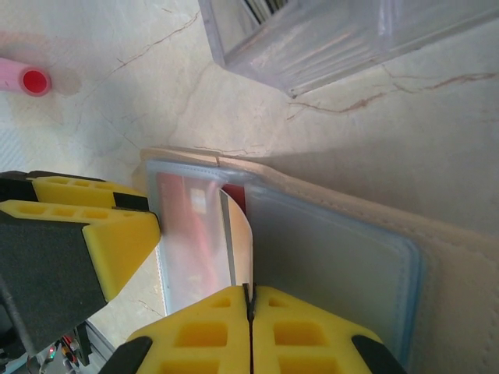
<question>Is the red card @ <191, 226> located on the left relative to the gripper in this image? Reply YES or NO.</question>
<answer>YES</answer>
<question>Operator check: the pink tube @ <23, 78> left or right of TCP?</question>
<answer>left</answer>
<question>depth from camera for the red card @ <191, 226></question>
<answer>14.8 cm</answer>
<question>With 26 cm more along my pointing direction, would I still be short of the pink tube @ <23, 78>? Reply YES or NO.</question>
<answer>NO</answer>
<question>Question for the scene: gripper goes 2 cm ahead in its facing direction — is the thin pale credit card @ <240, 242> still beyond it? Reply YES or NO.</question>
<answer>YES</answer>
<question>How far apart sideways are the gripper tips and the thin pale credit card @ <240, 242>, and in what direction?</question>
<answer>0.4 cm left</answer>
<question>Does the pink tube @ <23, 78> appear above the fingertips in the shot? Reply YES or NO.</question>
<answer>YES</answer>
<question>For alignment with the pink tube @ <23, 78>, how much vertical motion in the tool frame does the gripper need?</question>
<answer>4.7 cm up</answer>
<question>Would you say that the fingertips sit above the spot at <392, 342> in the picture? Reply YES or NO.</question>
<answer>YES</answer>
